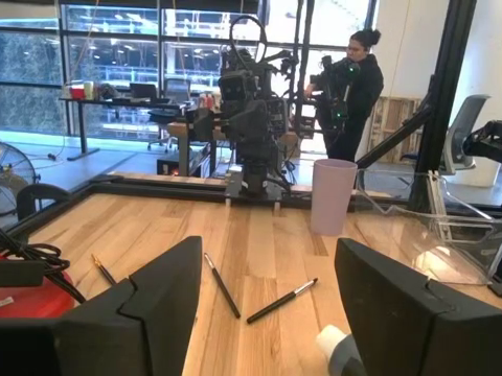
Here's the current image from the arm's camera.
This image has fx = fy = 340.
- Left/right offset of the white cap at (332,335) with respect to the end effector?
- Right by 0.076 m
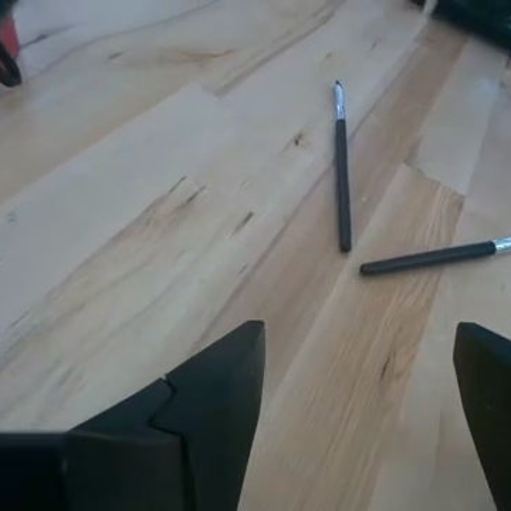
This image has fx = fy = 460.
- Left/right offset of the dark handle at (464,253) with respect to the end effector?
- Right by 0.064 m
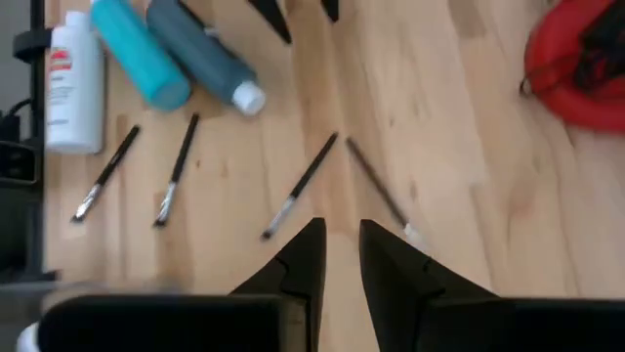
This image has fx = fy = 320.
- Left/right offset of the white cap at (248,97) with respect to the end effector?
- Left by 0.075 m
